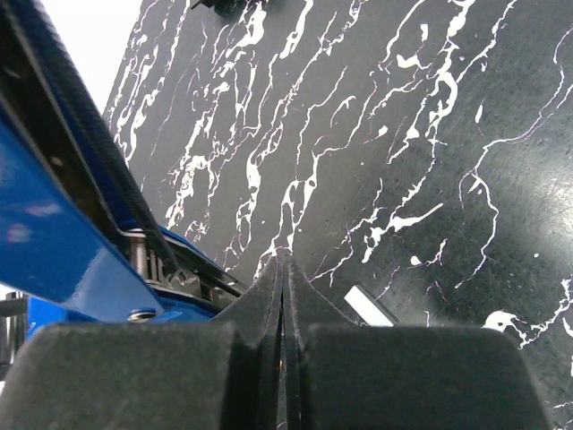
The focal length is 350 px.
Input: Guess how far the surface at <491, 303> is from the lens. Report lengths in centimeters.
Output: About 19.5 centimetres.
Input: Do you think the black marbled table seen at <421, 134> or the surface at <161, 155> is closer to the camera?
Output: The black marbled table seen at <421, 134>.
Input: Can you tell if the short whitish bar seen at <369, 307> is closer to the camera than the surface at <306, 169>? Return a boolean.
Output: True
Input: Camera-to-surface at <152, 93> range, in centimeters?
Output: About 42.7 centimetres.
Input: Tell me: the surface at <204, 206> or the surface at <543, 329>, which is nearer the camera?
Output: The surface at <543, 329>.
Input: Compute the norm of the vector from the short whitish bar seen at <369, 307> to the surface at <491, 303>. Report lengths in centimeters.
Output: About 7.2 centimetres.
